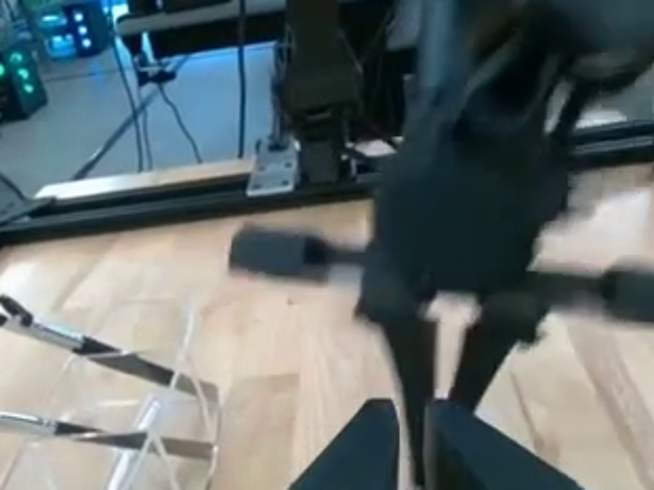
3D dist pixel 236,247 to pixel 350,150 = 46.8 cm
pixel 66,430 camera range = 32.7 cm
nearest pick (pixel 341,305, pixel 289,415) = pixel 289,415
